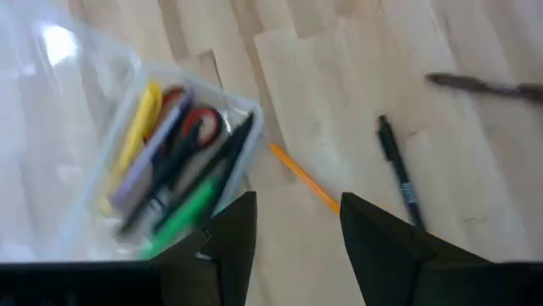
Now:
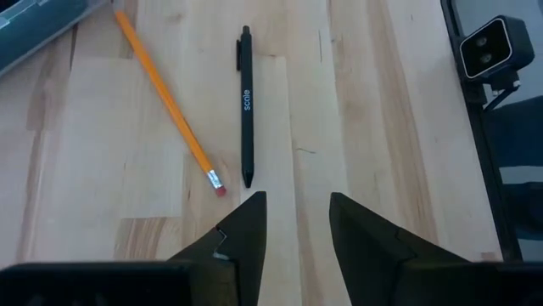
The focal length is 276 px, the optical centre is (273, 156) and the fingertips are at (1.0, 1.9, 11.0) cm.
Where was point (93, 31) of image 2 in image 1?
[256, 165]
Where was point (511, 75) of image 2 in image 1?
out of view
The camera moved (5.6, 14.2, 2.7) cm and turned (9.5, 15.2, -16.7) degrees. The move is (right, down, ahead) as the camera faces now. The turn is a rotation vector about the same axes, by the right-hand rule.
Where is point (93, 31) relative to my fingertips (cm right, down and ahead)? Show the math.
Same point in image 1: (256, 165)
Lens distortion: small
With the camera's turn undone = (256, 165) rotated by (-9.5, -15.2, 16.7) degrees = (170, 196)
Parallax in y = 196 - 31 = 165 px
Pixels from centre = 196 - 156 = 40 px
Depth = (focal length * move down - pixels from centre * move ahead) / parallax = (276 * 14.2 - 40 * 2.7) / 165 = (3919.2 - 108) / 165 = 3811.2 / 165 = 23.1 cm
Right of the camera ≈ -15.3 cm
Down from the camera ≈ -10.6 cm
From the fingertips = (right, down, depth) - fingertips = (-15.3, -10.6, 23.1) - (1.0, 1.9, 11.0) = (-16.3, -12.5, 12.1) cm
Between the fingers? no
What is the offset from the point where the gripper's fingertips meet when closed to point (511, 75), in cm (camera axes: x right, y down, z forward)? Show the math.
Same point in image 1: out of view, so can't triangulate
Estimated depth ≈ 25.1 cm
Right of the camera ≈ 21.9 cm
Down from the camera ≈ -7.5 cm
From the fingertips = (right, down, depth) - fingertips = (21.9, -7.5, 25.1) - (1.0, 1.9, 11.0) = (20.9, -9.4, 14.1) cm
Between the fingers? no
